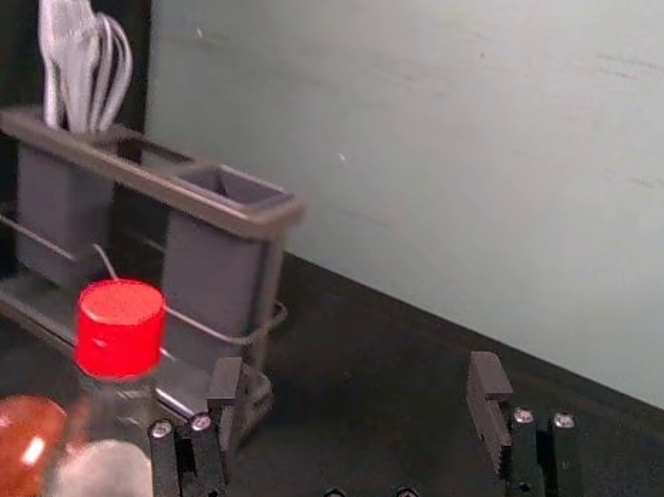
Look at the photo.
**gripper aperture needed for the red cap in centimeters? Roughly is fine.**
It's about 3 centimetres across.

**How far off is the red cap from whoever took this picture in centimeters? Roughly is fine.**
Around 19 centimetres.

